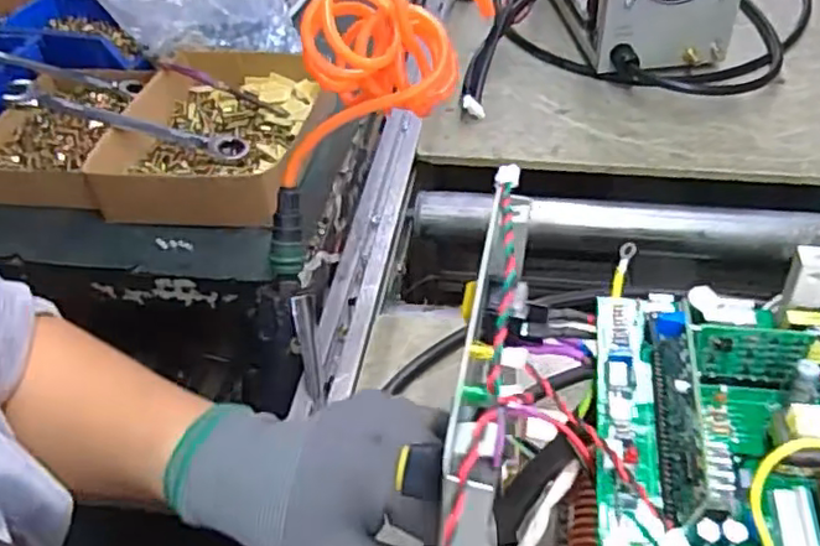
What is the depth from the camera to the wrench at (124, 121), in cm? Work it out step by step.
Opposite edges: (9, 96), (247, 155)
Physical span across the line of sight ≈ 22.4 cm
Apparent span = sqrt((247 - 9)^2 + (155 - 96)^2) = 245 px
Focal length ≈ 720 px
Depth = focal length * physical span / apparent span = 720 * 22.4 / 245 = 65.8 cm
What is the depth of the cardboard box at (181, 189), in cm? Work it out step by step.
Opposite edges: (84, 175), (332, 99)
Physical span across the line of sight ≈ 24.7 cm
Apparent span = sqrt((332 - 84)^2 + (175 - 99)^2) = 259 px
Depth = focal length * physical span / apparent span = 720 * 24.7 / 259 = 68.7 cm
